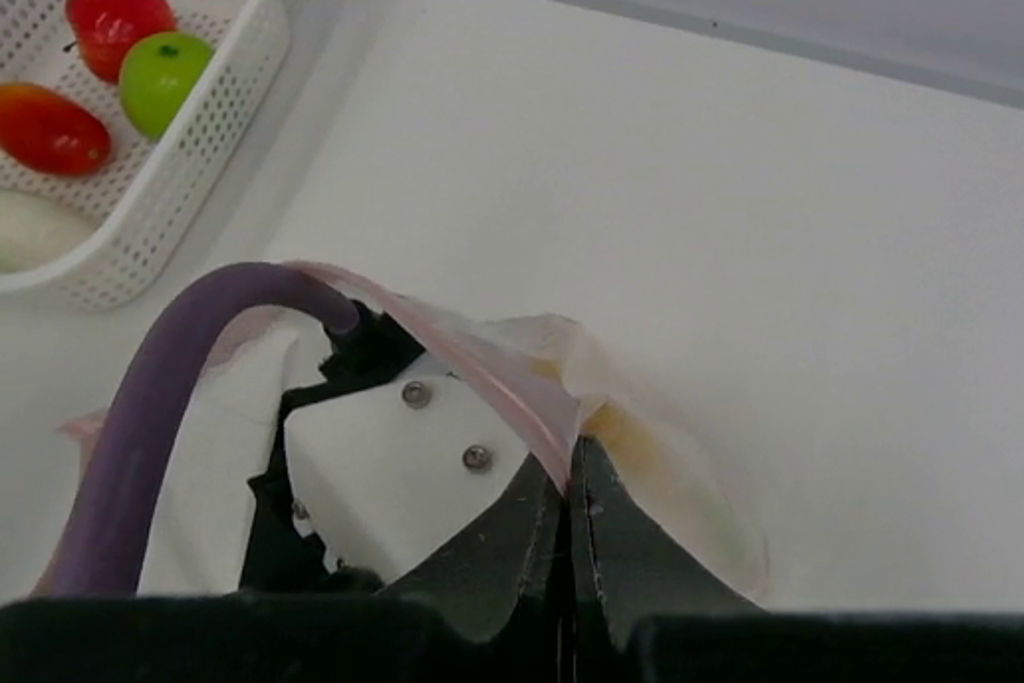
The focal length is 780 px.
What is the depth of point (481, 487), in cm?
15.0
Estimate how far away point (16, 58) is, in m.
0.620
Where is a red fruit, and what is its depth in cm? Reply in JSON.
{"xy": [114, 10], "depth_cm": 56.9}
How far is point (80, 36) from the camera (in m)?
0.571
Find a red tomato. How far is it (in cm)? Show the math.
Position in the image: (38, 126)
Endpoints: (20, 160), (63, 96)
Span in pixels = √((63 − 20)² + (160 − 96)²) = 77 px
Real span ≈ 5.7 cm
Depth = focal length × real span ÷ span in pixels = 780 × 5.7 ÷ 77 = 57.7 cm
